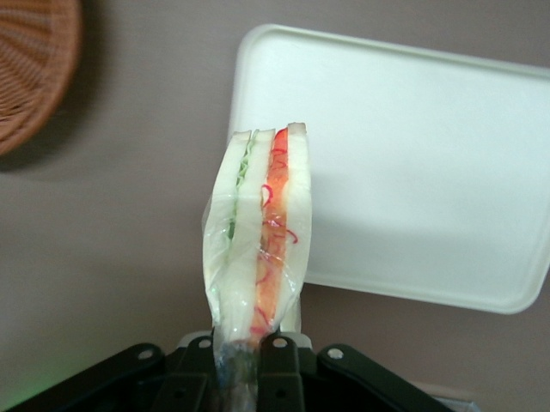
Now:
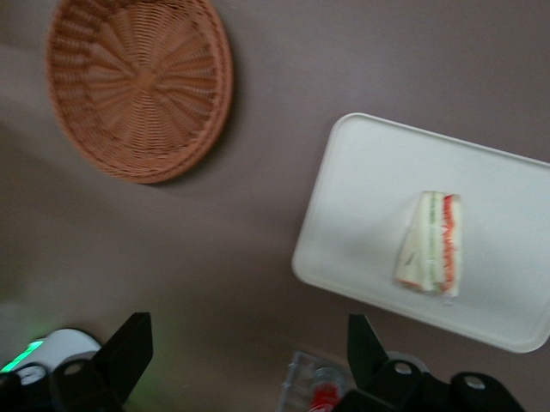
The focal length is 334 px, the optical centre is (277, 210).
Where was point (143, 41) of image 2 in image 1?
out of view
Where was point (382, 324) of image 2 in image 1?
[346, 309]
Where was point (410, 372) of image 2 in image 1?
on the gripper
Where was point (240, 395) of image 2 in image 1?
out of view
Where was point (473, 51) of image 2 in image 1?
out of view
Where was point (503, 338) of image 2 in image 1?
[490, 299]
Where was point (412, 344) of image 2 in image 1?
[385, 327]
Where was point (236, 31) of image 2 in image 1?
out of view
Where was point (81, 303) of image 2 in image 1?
out of view
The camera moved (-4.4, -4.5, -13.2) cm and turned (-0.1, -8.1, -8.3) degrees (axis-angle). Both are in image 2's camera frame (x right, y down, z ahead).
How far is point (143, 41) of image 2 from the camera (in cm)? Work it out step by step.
In image 1: out of view, so can't triangulate
Depth by eye: about 48.9 cm
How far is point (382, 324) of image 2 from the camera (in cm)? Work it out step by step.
In image 1: (346, 309)
Lens distortion: small
Without the rotation = (346, 309) rotated by (0.1, 8.1, 8.3) degrees = (381, 325)
Disparity in x = 381 - 382 = -1 px, too small to triangulate
Depth by eye: about 52.2 cm
